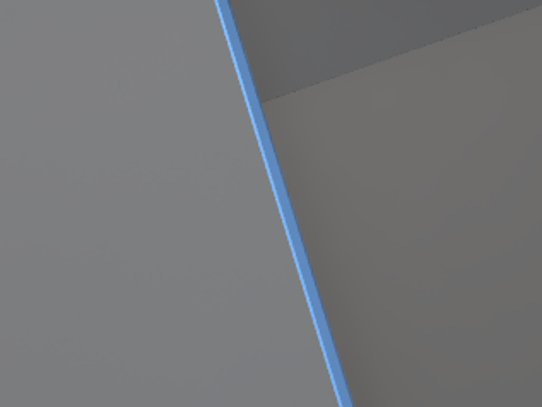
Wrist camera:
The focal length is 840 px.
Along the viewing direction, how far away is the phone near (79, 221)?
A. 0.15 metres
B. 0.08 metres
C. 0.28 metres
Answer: A
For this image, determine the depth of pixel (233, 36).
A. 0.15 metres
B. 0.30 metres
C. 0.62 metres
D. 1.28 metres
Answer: A
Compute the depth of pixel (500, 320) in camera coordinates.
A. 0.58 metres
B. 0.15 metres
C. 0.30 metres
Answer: B
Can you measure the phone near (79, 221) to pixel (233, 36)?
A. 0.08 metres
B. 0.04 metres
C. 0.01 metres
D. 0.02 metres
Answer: B
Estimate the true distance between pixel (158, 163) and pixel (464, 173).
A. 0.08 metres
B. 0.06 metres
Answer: B
